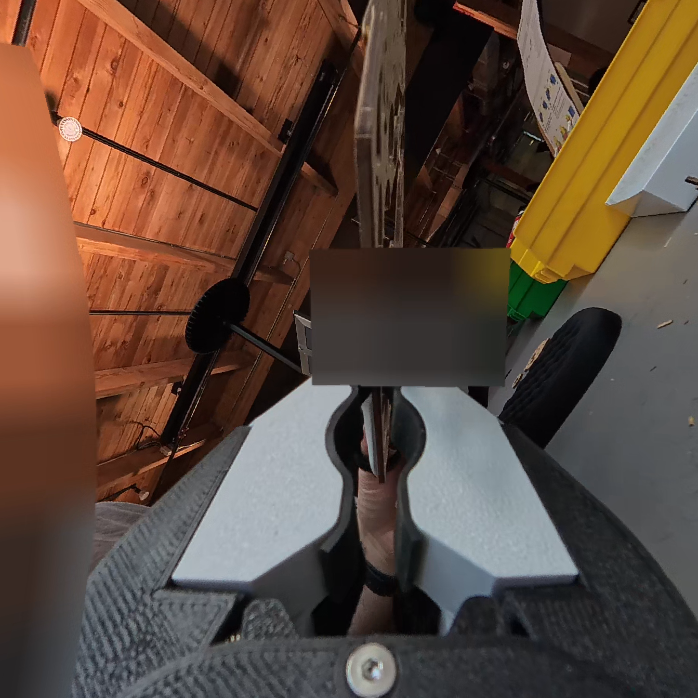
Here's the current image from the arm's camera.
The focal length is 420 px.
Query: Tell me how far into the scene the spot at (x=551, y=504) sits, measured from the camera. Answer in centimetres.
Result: About 7.1 centimetres
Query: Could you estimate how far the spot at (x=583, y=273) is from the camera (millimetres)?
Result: About 482 millimetres
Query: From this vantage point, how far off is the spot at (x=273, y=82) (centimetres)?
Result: About 396.1 centimetres
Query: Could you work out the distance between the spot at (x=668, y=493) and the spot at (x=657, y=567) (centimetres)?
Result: About 8.6 centimetres
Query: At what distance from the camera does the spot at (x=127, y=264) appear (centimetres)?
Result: About 357.3 centimetres
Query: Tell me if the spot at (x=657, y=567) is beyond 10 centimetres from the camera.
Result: Nope
